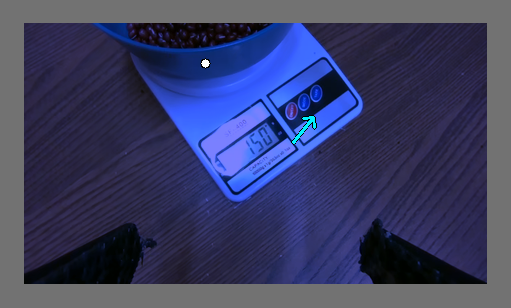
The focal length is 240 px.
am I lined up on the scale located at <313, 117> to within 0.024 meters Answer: Nope
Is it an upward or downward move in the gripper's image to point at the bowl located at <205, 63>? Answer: up
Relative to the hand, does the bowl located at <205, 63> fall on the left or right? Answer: left
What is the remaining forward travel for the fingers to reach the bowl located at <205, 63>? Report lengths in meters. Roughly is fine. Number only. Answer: 0.08
